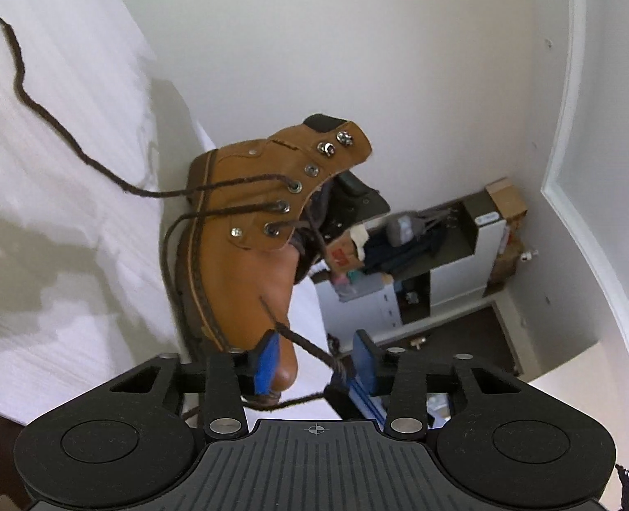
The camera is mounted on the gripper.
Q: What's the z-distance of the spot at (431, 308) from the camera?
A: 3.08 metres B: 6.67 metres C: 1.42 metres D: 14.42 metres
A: A
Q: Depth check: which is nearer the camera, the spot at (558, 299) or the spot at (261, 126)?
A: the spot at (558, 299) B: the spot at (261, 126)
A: B
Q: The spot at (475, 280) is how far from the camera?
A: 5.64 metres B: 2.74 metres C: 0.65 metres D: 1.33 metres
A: B
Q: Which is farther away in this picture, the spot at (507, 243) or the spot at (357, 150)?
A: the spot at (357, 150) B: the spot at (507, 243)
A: B
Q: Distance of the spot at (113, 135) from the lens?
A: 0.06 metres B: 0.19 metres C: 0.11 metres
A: B
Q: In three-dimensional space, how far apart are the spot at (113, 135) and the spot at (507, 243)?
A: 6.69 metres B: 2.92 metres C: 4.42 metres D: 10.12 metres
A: B
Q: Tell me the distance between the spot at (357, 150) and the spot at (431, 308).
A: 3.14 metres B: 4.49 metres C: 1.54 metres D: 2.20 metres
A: A
